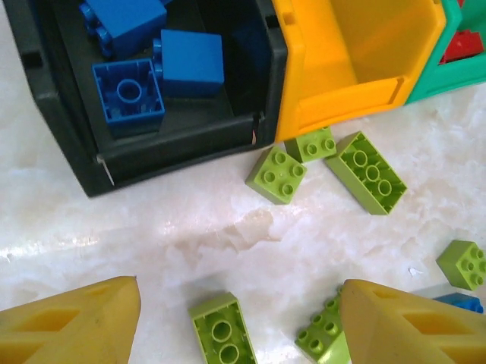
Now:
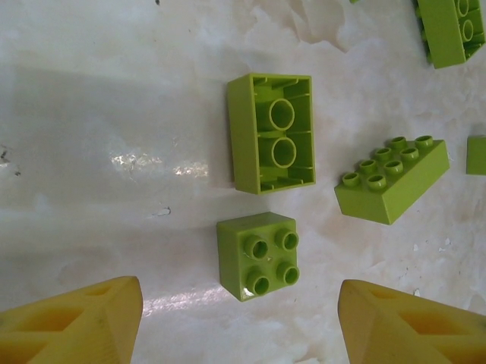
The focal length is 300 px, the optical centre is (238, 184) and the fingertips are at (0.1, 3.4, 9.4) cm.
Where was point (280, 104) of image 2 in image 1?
[219, 323]
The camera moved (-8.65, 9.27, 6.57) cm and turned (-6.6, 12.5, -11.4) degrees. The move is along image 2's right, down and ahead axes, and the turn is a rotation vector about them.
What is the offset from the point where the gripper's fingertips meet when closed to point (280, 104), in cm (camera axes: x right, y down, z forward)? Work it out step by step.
In image 1: (219, 323)
Lens distortion: small
With the camera's turn undone = (219, 323) rotated by (6.6, -12.5, 11.4) degrees = (130, 276)
Disparity in y = 276 − 104 = 172 px
Pixels from centre = 276 − 184 = 92 px
Depth = (focal length × move down − pixels from centre × move ahead) ÷ disparity = (300 × 9.27 − 92 × 6.57) ÷ 172 = (2781 − 604.44) ÷ 172 = 2176.56 ÷ 172 = 12.7 cm
Right of the camera = (x − centre x) × depth ÷ focal length = (280 − 238) × 12.7 ÷ 300 = 1.8 cm
Down from the camera = (y − centre y) × depth ÷ focal length = (104 − 184) × 12.7 ÷ 300 = -3.4 cm
Offset = (right, down, depth) − fingertips = (1.8, -3.4, 12.7) − (0.1, 3.4, 9.4) = (1.7, -6.8, 3.3) cm
Between the fingers? no
